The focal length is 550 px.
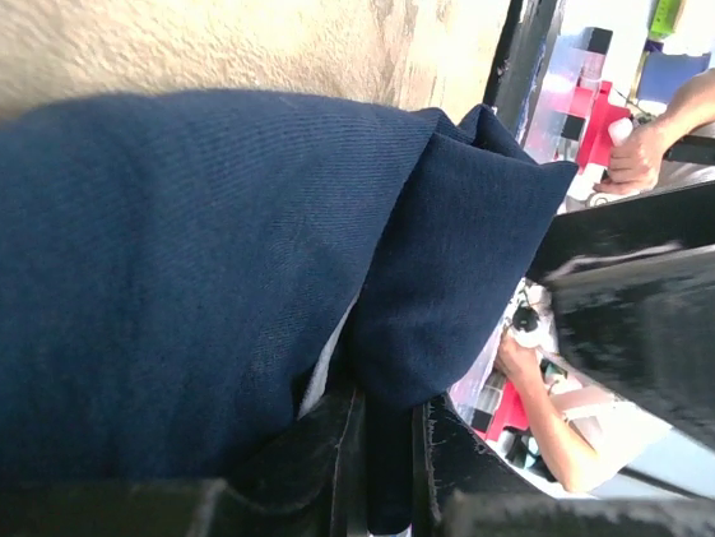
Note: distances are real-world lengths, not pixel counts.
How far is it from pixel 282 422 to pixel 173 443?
29mm

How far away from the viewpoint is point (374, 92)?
0.11 metres

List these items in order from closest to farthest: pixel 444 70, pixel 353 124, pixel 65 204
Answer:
pixel 65 204 → pixel 353 124 → pixel 444 70

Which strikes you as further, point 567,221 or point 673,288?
point 567,221

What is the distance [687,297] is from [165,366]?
66mm

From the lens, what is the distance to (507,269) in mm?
113

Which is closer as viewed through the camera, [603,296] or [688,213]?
[603,296]

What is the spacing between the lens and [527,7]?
23.1cm

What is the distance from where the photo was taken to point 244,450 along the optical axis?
0.301 ft

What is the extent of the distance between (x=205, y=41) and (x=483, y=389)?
2.703 ft

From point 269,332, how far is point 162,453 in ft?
0.07

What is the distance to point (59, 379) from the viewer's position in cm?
5.4

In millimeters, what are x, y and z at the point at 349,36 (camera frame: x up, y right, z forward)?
(40, -1, 96)

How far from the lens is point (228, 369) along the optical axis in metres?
0.08

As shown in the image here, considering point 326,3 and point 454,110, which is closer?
point 326,3

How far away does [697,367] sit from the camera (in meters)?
0.07

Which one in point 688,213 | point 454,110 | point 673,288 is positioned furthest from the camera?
point 454,110

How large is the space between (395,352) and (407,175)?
1.39 inches

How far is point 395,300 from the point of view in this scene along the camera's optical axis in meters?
0.11

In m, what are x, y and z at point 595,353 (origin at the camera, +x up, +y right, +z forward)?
(-0.012, 0.033, 0.073)

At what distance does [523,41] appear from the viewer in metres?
0.24

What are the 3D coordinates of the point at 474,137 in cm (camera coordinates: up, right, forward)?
(3.0, 2.7, 12.3)

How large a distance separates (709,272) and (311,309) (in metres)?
0.06
